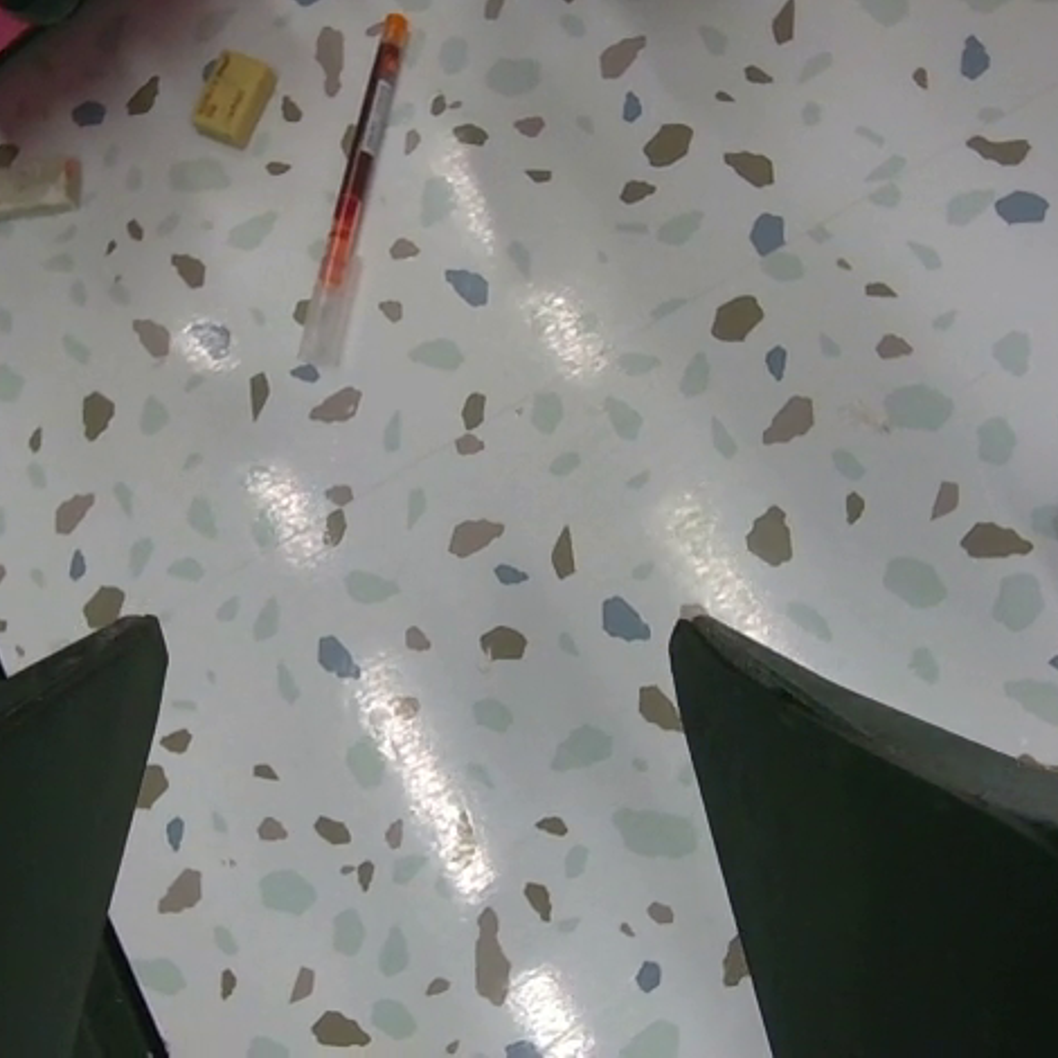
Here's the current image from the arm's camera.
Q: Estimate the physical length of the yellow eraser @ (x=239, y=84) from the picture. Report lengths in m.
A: 0.03 m.
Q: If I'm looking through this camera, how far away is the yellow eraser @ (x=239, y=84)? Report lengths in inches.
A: 14 in.
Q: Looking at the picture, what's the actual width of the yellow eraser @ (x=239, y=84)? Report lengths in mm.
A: 25 mm.
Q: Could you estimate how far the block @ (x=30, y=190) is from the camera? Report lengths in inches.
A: 14 in.
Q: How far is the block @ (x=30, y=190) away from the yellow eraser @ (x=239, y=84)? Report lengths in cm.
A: 10 cm.
